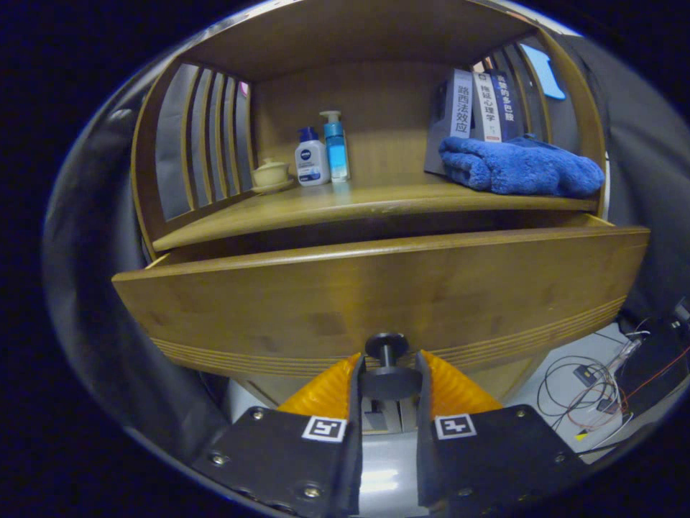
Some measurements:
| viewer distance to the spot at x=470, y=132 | 30cm |
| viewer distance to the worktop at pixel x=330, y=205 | 20cm |
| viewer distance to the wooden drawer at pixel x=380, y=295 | 12cm |
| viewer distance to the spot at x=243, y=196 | 44cm |
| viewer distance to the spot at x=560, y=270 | 11cm |
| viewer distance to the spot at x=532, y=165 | 15cm |
